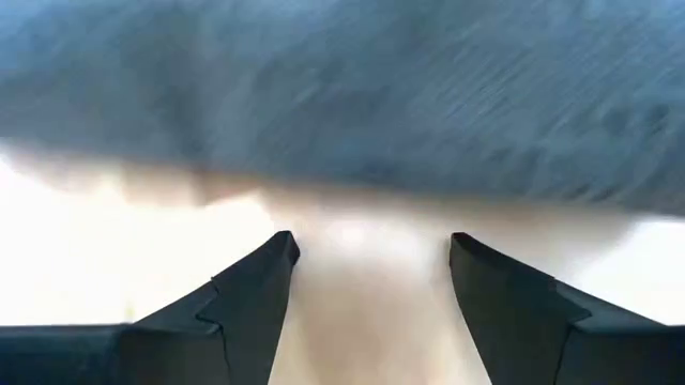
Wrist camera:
Q: For the spot at pixel 414,250 and the spot at pixel 475,291, how much farther from the camera is the first? (Unit: millimetres) Digits only.
A: 23
Q: Compute the depth of the spot at pixel 421,274 in camera coordinates. (Unit: millimetres) Digits only.
A: 110
Q: What's the depth to the spot at pixel 115,163? (Unit: millimetres) Digits only.
A: 121
Q: i need the depth for the spot at pixel 52,292
(Unit: millimetres) Digits only.
A: 110
